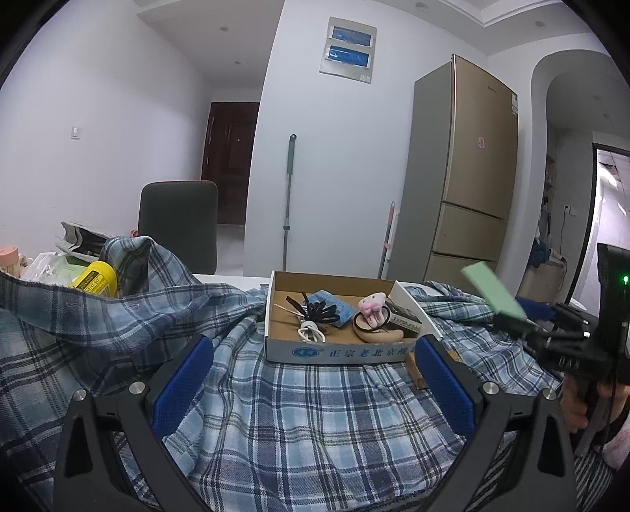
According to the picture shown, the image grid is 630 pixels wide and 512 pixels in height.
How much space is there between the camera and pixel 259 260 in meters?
1.529

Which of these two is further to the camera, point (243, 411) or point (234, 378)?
point (234, 378)

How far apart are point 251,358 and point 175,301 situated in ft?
0.374

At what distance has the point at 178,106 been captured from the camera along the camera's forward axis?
2215 millimetres

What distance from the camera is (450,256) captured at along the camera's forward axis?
109.8 centimetres

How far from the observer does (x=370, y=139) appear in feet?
4.366

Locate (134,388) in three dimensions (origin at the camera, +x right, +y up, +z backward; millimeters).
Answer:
(-63, -43, -59)

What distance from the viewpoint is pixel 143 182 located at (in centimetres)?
195.4

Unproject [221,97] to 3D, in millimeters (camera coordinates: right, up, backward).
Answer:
(-1599, 2880, -3203)

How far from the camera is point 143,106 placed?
1.500m

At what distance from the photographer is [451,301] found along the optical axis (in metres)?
0.454

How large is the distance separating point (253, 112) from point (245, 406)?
4.249 m

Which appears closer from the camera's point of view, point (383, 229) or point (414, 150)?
point (414, 150)

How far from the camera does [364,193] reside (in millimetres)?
1450

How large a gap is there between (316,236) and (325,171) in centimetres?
41.2

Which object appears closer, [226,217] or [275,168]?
[275,168]

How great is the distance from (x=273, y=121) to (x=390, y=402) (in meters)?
1.458

